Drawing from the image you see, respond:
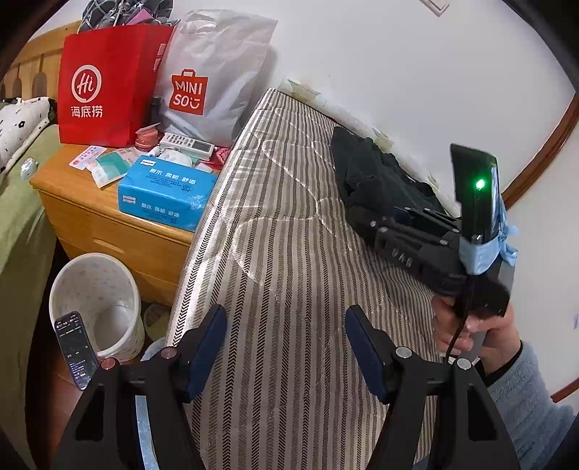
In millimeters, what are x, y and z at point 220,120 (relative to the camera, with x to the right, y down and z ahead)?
(-147, -293, 426)

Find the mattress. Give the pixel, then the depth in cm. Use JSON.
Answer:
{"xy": [290, 260], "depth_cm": 17.6}

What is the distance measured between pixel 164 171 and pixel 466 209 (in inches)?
15.21

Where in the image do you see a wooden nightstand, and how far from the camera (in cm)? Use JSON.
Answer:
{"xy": [101, 223], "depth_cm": 30.6}

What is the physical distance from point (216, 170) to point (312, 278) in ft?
1.128

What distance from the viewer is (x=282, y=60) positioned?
0.410 m

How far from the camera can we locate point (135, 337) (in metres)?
0.407

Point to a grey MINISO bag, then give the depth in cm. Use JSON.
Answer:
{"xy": [209, 76], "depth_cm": 32.7}

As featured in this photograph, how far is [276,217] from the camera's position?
0.196 meters

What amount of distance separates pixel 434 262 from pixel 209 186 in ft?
1.043

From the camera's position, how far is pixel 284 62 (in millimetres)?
414

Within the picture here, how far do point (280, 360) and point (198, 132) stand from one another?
19.61 inches

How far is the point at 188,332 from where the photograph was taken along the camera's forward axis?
86mm

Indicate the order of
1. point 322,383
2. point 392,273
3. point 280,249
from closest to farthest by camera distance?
point 322,383
point 280,249
point 392,273

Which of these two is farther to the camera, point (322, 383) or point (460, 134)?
point (460, 134)

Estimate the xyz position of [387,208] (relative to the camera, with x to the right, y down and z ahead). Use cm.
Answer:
(11.5, -4.9, 23.7)

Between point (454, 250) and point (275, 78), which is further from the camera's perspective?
point (275, 78)

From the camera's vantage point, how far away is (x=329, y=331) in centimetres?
15.7

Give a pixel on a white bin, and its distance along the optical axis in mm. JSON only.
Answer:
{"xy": [97, 300], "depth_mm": 424}

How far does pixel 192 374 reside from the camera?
0.067m

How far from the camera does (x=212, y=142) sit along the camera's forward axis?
46.1cm

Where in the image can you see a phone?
(75, 347)

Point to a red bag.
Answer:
[108, 79]
